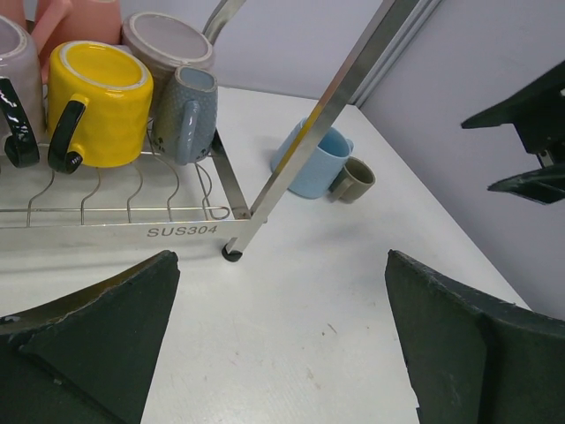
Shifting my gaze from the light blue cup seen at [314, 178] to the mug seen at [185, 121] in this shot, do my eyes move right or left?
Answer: left
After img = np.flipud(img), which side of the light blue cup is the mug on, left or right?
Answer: left
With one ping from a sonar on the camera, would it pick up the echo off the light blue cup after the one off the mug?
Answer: yes
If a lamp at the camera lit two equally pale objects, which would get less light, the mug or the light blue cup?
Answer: the light blue cup
